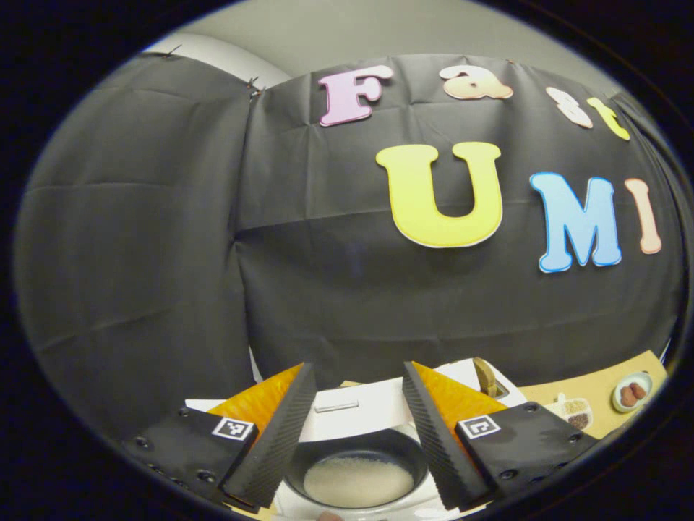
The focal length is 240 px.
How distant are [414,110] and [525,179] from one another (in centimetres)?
42.1

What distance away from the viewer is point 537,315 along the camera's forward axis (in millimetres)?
465

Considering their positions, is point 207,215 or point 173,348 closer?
point 173,348

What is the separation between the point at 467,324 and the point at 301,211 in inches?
24.29

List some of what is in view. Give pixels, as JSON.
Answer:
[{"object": "open rice cooker", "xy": [356, 470]}]

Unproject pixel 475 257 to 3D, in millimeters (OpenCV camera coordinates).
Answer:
(331, -11, 531)

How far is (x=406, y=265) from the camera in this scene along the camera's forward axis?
0.595m

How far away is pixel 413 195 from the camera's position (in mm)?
571

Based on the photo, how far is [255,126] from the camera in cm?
81.2

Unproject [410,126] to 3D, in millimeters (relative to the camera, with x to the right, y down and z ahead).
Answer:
(191, -468, 579)

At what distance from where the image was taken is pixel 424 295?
582mm

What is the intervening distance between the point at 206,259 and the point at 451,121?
0.914 meters

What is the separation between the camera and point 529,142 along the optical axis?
16.95 inches

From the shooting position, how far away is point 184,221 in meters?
0.585

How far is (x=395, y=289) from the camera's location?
0.607m

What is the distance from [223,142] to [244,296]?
27.34 inches
